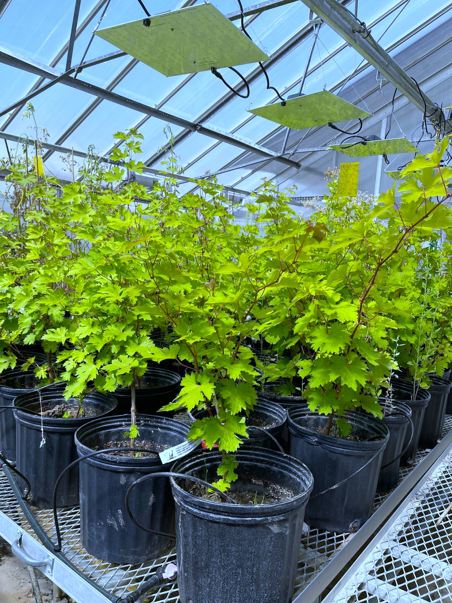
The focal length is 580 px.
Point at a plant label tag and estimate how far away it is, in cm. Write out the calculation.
Location: (178, 451)
Opposite edges: (160, 459), (200, 440)
Apparent span = sqrt((200 - 160)^2 + (459 - 440)^2) = 44 px
Physical span: about 10.4 cm
Distance from the camera = focal length * physical span / apparent span = 580 * 10.4 / 44 = 137.1 cm
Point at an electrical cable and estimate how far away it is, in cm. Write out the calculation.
Location: (228, 85)
Opposite edges: (211, 67), (249, 93)
Apparent span = sqrt((249 - 211)^2 + (93 - 67)^2) = 46 px
Physical span: about 16.1 cm
Distance from the camera = focal length * physical span / apparent span = 580 * 16.1 / 46 = 203.0 cm
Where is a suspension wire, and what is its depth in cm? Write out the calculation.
Location: (310, 55)
Opposite edges: (300, 93), (319, 23)
Apparent span = sqrt((319 - 300)^2 + (93 - 23)^2) = 73 px
Physical span: about 33.6 cm
Distance from the camera = focal length * physical span / apparent span = 580 * 33.6 / 73 = 267.0 cm
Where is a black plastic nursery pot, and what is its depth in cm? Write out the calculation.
Location: (115, 486)
Opposite edges: (121, 562), (139, 415)
Apparent span = sqrt((139 - 121)^2 + (562 - 415)^2) = 148 px
Physical span: about 36.6 cm
Distance from the camera = focal length * physical span / apparent span = 580 * 36.6 / 148 = 143.4 cm
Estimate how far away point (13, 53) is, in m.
3.780
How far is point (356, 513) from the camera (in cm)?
157.0
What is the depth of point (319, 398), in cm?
152.5
